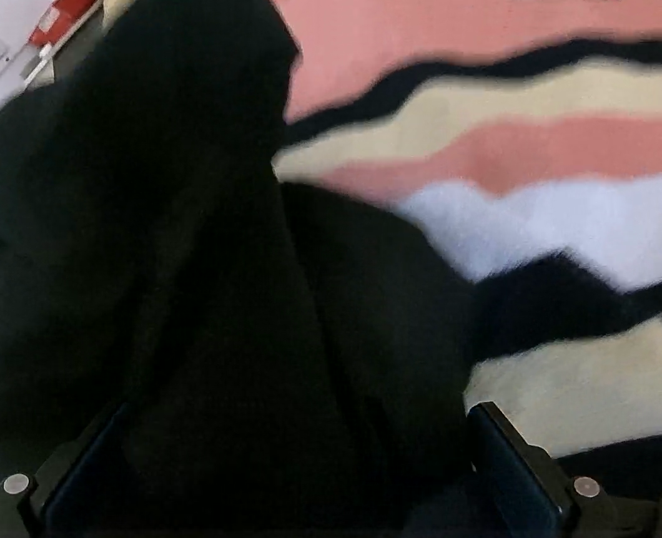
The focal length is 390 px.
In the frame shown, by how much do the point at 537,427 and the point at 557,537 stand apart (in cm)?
7.0

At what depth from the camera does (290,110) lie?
0.965ft

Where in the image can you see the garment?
(144, 241)

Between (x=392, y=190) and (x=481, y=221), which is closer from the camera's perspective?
(x=481, y=221)

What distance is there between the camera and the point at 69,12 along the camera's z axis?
0.903 m

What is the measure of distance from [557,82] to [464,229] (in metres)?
0.123

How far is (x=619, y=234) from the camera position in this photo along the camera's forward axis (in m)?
0.130

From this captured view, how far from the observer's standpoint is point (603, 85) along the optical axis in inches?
6.56

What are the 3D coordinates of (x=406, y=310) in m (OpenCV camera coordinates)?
(0.027, 0.015, 0.137)

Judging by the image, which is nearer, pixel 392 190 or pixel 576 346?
pixel 576 346

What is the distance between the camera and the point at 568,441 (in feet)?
0.354

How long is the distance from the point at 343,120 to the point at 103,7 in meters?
1.414

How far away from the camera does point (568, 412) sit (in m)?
0.112

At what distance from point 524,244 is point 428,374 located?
0.071 metres

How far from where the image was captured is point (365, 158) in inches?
8.82

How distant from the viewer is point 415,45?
0.262 metres

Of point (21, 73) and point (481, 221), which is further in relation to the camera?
point (21, 73)

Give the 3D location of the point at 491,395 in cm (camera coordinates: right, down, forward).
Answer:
(6.1, 4.7, 13.2)
